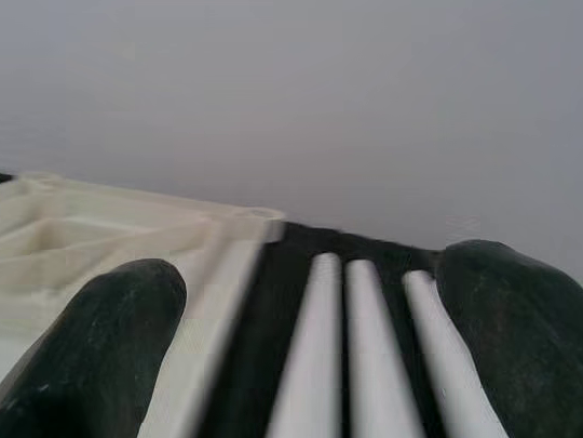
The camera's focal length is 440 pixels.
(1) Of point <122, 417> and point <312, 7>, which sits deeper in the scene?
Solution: point <312, 7>
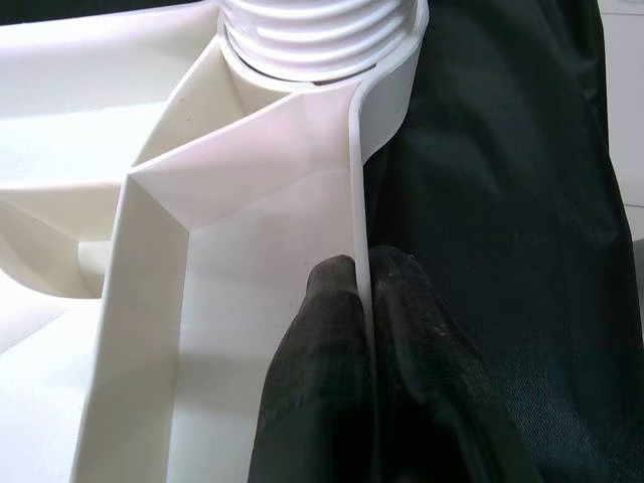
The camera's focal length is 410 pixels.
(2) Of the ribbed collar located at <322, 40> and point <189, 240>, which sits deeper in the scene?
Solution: point <189, 240>
